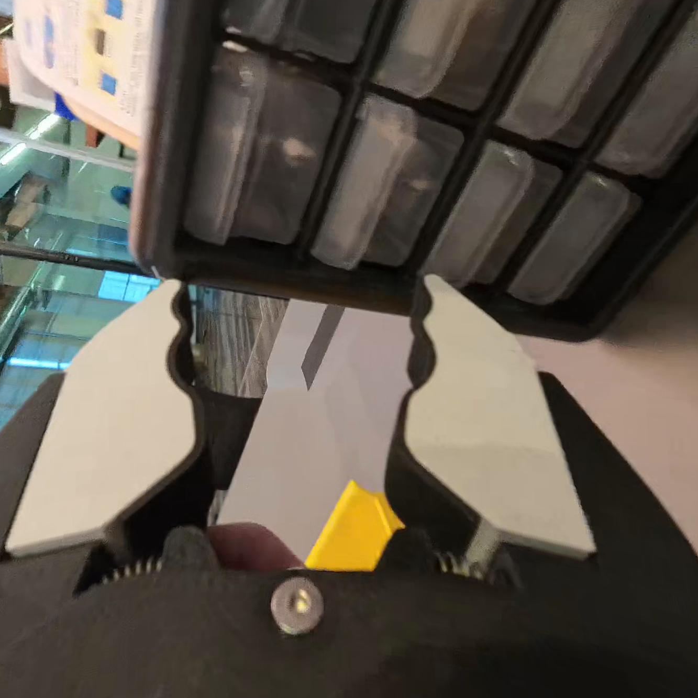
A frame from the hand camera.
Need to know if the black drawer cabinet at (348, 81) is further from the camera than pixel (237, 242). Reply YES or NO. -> NO
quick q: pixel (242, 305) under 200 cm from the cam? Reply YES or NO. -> NO
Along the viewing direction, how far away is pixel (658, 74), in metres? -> approx. 0.15 m
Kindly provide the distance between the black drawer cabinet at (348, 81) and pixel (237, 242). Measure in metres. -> approx. 0.06 m
